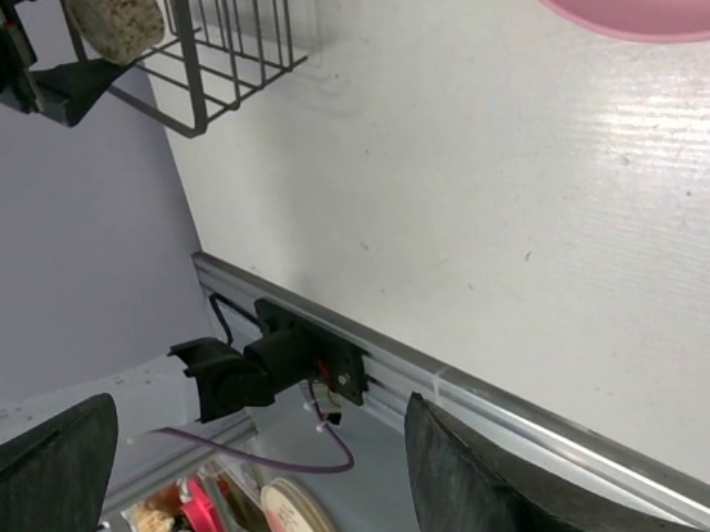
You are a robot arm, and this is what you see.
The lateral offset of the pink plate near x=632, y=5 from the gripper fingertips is 0.143 m right.
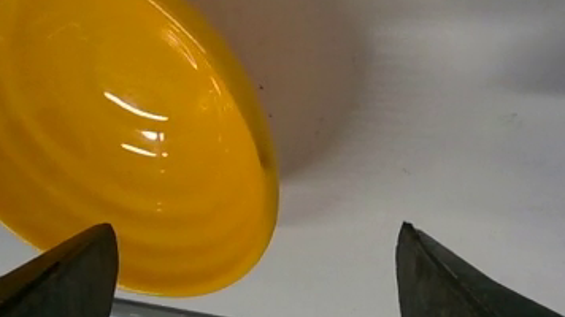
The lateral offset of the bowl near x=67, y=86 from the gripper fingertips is 0.067 m left.
